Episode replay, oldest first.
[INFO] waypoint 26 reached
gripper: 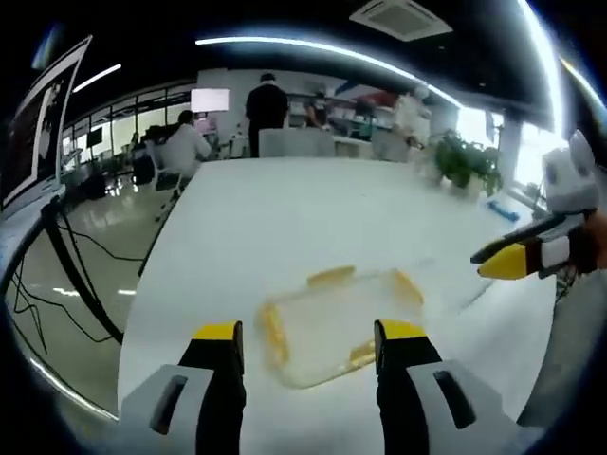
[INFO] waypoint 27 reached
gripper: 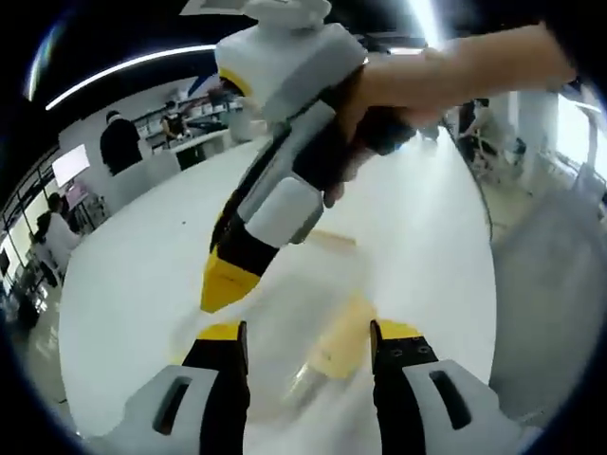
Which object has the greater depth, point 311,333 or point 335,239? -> point 335,239
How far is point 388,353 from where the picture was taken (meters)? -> 0.07 meters
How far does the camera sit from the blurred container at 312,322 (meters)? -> 0.19 meters
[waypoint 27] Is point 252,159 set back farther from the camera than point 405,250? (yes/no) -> yes
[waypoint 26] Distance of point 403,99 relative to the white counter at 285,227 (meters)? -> 1.74 meters
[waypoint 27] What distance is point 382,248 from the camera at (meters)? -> 0.27 meters
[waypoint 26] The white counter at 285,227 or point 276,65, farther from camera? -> point 276,65
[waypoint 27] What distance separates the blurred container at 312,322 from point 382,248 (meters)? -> 0.14 meters
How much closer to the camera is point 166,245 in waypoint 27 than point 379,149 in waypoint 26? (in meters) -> 1.80 meters
